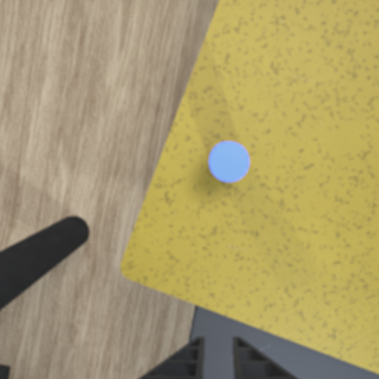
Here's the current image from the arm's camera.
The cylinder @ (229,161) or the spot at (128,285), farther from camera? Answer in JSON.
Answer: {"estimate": "spot at (128,285)"}
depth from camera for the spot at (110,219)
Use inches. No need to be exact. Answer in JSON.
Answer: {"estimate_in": 47}
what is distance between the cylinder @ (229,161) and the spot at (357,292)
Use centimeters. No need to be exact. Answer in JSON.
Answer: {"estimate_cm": 22}
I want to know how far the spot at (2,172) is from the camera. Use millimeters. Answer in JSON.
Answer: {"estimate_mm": 1185}
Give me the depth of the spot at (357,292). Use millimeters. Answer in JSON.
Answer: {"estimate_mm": 451}
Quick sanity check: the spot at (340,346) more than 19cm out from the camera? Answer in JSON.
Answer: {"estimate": true}
